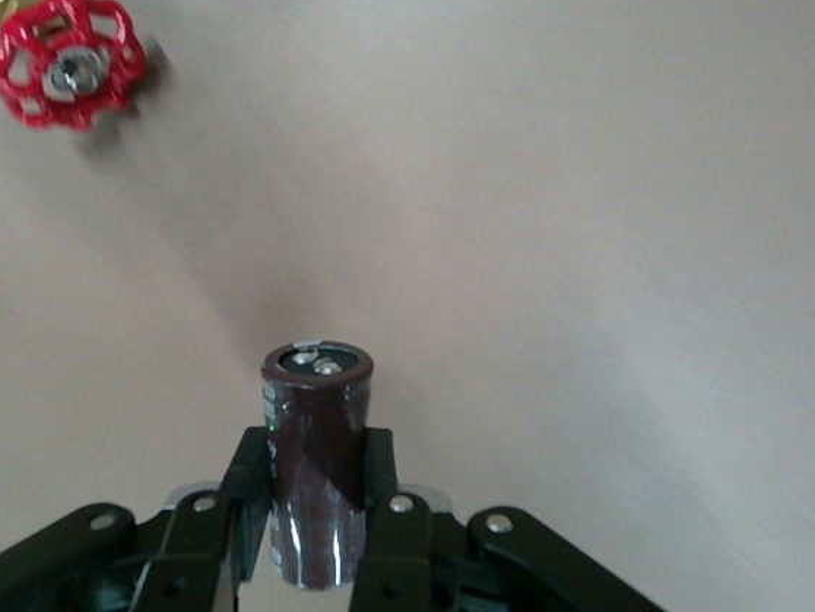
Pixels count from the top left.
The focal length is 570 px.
What's the camera's distance to the dark cylindrical electrolytic capacitor at pixel (316, 381), in inches?
Answer:
5.6 inches
how wide is the red handwheel, more than 3.5 inches? Yes or no?
Answer:
No
the depth at the red handwheel, in inches?
Answer:
7.3 inches
